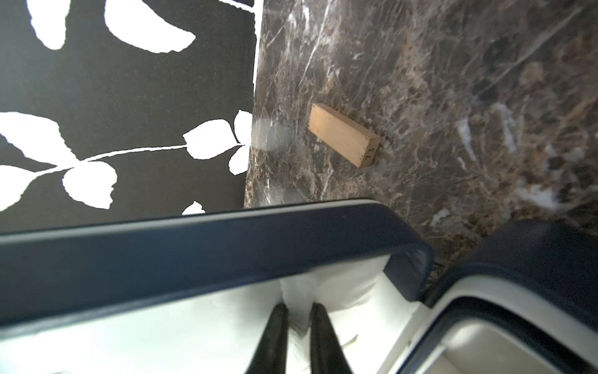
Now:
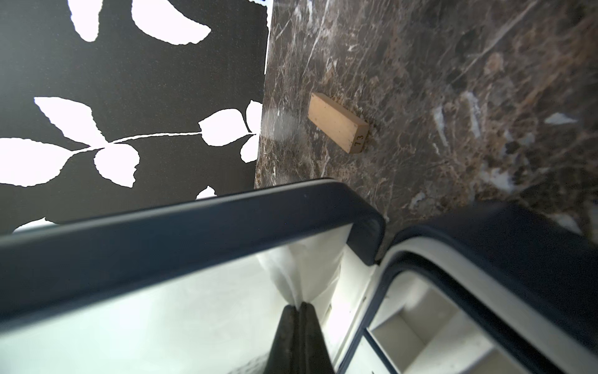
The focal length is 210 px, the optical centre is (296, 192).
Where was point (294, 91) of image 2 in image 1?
[290, 101]
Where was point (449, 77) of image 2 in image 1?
[476, 87]
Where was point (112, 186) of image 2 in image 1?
[85, 209]
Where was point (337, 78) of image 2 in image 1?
[341, 87]
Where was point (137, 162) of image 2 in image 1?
[115, 180]
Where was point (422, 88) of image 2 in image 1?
[444, 99]
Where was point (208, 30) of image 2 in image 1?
[193, 37]
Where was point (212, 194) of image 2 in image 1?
[199, 209]
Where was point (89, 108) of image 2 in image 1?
[55, 124]
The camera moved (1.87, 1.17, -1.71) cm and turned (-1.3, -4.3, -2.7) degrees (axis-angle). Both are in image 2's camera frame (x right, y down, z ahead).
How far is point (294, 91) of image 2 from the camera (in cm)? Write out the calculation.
In image 1: (290, 101)
Lens distortion: small, but non-square pixels can throw off triangulation
Estimated depth ≈ 26.8 cm
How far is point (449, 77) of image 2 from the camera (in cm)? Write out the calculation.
In image 1: (476, 87)
Lens distortion: small, but non-square pixels can throw off triangulation
Estimated depth ≈ 11.9 cm
